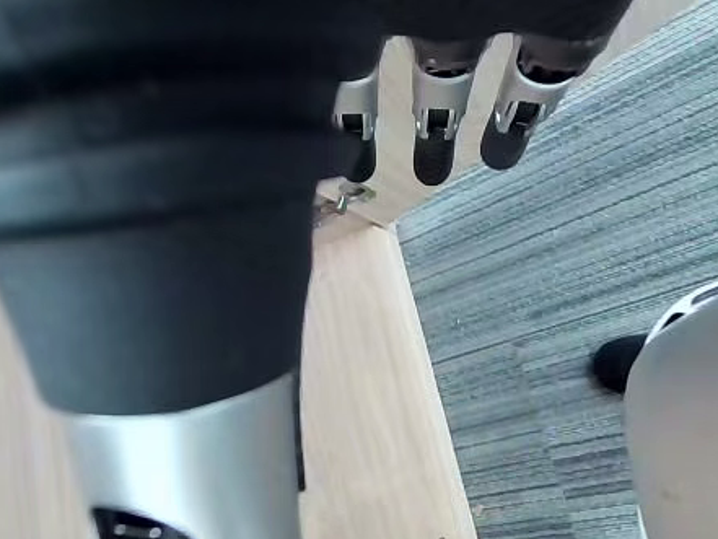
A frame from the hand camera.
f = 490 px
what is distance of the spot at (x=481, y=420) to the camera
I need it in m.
0.620
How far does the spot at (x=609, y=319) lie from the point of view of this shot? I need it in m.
0.560
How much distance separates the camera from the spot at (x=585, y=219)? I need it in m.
0.590
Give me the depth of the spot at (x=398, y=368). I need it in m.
0.613
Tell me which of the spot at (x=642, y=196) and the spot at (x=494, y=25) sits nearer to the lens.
spot at (x=494, y=25)
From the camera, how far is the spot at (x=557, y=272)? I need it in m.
0.598
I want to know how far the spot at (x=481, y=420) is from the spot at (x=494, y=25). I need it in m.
0.610
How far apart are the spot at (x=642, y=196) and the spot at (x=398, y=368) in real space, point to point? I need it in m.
0.348
